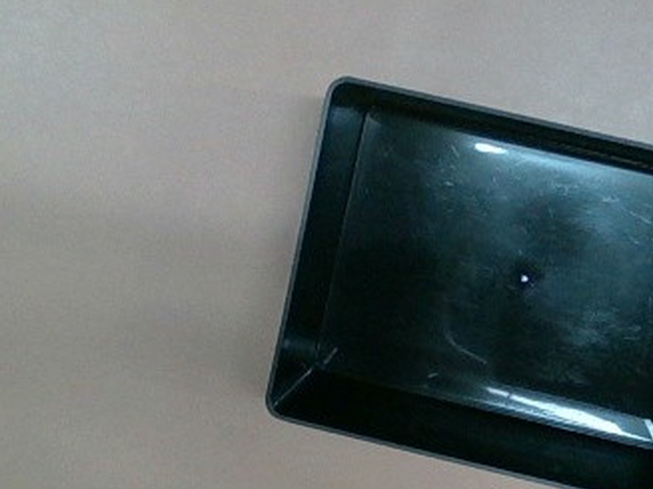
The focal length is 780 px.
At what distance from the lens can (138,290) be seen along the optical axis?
681 mm

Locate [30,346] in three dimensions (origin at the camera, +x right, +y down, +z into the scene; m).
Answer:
(-0.250, 0.088, 0.708)

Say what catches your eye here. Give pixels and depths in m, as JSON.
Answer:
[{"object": "box", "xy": [524, 290], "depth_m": 0.604}]

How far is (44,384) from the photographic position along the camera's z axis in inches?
27.92

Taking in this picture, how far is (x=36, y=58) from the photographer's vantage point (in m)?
0.680

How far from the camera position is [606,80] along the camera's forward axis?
1.882ft

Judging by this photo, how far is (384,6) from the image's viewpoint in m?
0.609

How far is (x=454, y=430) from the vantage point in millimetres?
573

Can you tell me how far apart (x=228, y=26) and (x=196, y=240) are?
17.5cm

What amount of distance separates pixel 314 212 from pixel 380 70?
0.136 meters

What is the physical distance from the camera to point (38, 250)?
697mm

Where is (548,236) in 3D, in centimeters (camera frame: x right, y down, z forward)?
(17.5, -0.6, 59.5)

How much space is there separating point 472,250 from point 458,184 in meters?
0.054

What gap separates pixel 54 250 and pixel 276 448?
25.1 centimetres

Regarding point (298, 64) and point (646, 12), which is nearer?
point (646, 12)

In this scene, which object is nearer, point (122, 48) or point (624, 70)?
point (624, 70)

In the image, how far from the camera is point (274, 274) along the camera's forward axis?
65.3 centimetres

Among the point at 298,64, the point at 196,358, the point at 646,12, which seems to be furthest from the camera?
the point at 196,358
